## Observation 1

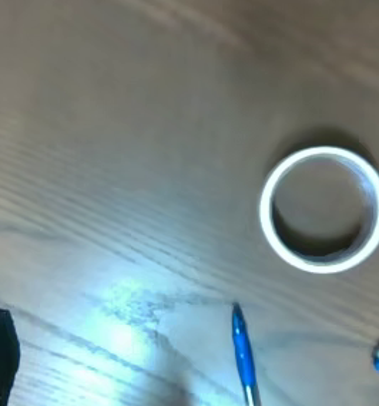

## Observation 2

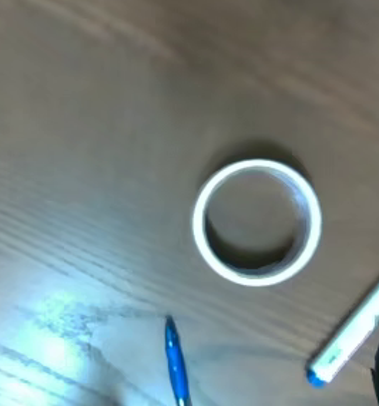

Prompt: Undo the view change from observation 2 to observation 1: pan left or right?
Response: right

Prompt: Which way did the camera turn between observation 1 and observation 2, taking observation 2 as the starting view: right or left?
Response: left

